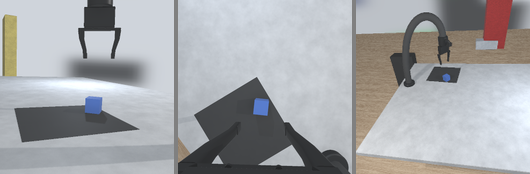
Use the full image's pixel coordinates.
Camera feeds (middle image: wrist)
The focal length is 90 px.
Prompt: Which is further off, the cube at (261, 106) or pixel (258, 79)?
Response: Pixel (258, 79)

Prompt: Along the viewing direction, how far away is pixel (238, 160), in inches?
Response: 11.8 inches

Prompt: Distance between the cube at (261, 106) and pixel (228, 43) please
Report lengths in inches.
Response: 9.4 inches

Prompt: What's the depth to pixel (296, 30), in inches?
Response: 11.7 inches

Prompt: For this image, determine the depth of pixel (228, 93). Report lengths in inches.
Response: 11.8 inches

